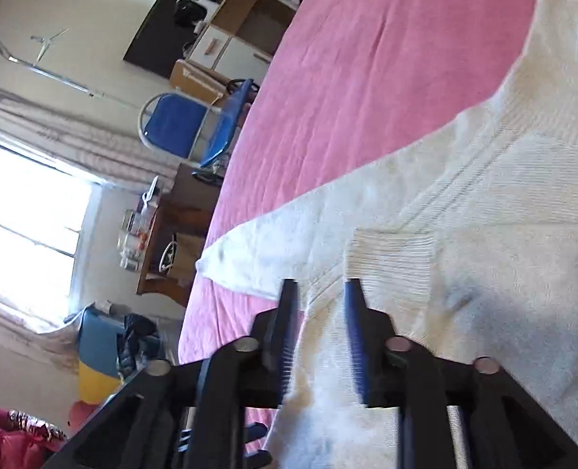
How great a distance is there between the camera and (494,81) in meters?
0.181

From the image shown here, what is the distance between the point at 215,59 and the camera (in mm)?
1465

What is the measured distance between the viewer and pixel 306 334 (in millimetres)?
304

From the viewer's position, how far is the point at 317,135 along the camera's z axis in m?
0.408

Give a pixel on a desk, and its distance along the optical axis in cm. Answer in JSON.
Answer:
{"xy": [170, 229], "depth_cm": 156.3}

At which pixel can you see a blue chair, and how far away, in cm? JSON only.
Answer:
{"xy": [179, 124], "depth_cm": 133.6}

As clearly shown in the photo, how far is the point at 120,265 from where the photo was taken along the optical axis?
1859 mm

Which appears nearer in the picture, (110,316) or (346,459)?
(346,459)

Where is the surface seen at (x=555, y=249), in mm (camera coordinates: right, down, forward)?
(160, 13, 123)

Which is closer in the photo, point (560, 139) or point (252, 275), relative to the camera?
point (560, 139)

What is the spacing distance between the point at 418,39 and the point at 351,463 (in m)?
0.469

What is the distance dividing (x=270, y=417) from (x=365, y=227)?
26.5 cm

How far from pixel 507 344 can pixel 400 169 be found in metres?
0.179

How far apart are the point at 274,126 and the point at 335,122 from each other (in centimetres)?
22.0

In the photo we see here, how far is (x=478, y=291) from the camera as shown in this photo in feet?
0.539

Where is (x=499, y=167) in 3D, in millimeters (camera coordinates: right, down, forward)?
(151, -46, 167)

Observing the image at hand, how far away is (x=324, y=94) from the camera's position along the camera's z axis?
0.429 m

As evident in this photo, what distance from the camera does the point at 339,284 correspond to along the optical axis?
280 millimetres

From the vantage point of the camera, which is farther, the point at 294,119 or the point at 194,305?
the point at 194,305

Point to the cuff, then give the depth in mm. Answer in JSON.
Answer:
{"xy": [392, 257], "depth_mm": 236}
